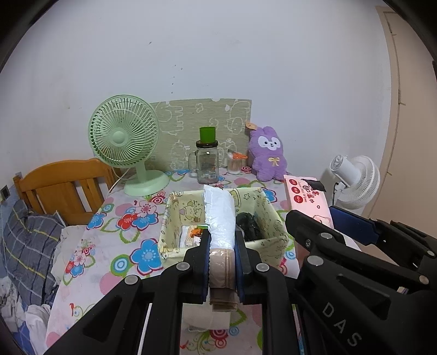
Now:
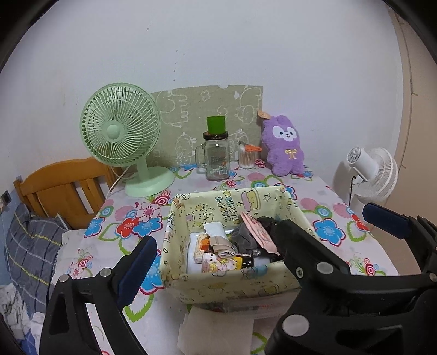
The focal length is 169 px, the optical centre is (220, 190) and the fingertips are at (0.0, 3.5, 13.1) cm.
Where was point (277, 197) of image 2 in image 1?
[255, 196]
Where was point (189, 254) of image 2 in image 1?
[180, 242]
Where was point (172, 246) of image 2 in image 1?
[168, 230]
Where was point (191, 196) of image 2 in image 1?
[184, 193]
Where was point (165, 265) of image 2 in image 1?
[163, 242]
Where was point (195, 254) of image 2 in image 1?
[186, 241]
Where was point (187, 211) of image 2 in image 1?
[180, 206]
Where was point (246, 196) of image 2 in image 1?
[229, 195]
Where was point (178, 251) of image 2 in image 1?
[172, 236]
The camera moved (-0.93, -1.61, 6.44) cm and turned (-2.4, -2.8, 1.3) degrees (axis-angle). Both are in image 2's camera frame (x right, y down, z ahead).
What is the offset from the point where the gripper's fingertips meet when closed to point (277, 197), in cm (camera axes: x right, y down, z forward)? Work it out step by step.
Match in image 1: (255, 196)
Lens distortion: too large to triangulate
Estimated depth ≈ 29.2 cm
Right of the camera ≈ 10.2 cm
Down from the camera ≈ 1.2 cm
From the fingertips = (right, down, depth) − fingertips = (10.2, 1.2, 29.2) − (0.0, 3.5, 13.1) = (10.2, -2.3, 16.1) cm
Would closing now pinch that exact spot? no
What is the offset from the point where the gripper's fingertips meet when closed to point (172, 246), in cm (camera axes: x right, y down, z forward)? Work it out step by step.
Match in image 1: (168, 230)
Lens distortion: small
Corrected for the turn = (168, 230) rotated by (2.4, 2.8, -1.3) degrees = (178, 223)
Shift in y = 223 − 246 = -23 px
Pixels from centre = 223 − 190 = 33 px
Depth = (focal length × move down − pixels from centre × move ahead) / shift = (169 × (-1.61) − 33 × 6.44) / (-23) = (-272.09 − 212.52) / (-23) = -484.61 / (-23) = 21.1 cm
Right of the camera ≈ -6.4 cm
Down from the camera ≈ 7.4 cm
From the fingertips = (right, down, depth) − fingertips = (-6.4, 7.4, 21.1) − (0.0, 3.5, 13.1) = (-6.4, 3.9, 8.0) cm
Would closing now pinch that exact spot? no
